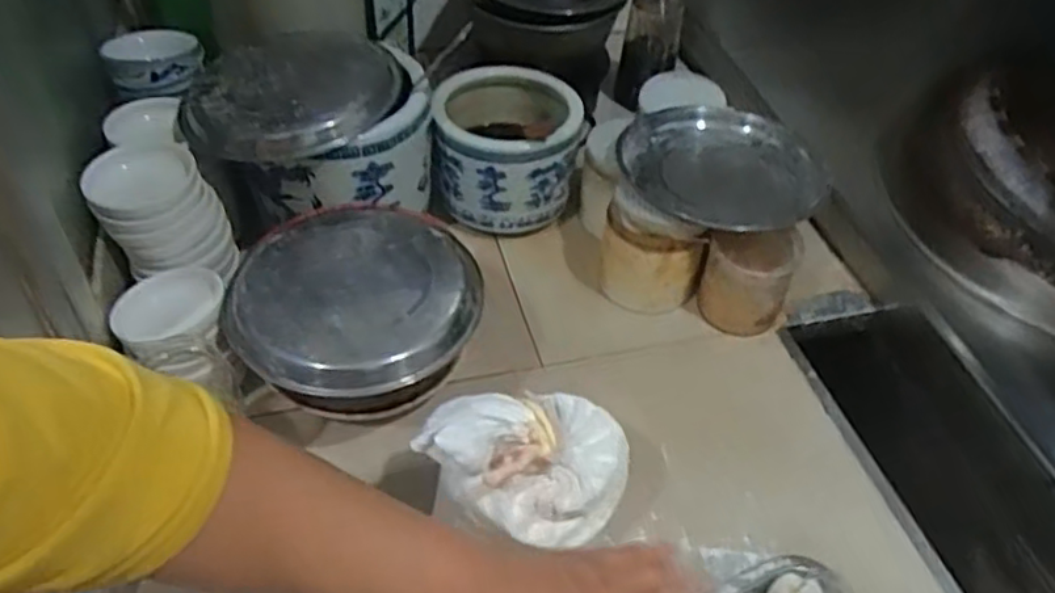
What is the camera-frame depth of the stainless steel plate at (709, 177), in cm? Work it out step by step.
Opposite edges: (616, 142), (826, 194)
Real span across the view ≈ 21.4 cm
Apparent span = √((826 - 616)² + (194 - 142)²) = 216 px
Focal length ≈ 820 px
Depth = focal length · real span / apparent span = 820 · 21.4 / 216 = 81.2 cm
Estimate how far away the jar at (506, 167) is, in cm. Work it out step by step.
Opposite edges: (509, 65), (509, 235)
Real span across the view ≈ 18.4 cm
Apparent span = 235 - 65 = 170 px
Depth = focal length · real span / apparent span = 820 · 18.4 / 170 = 88.8 cm
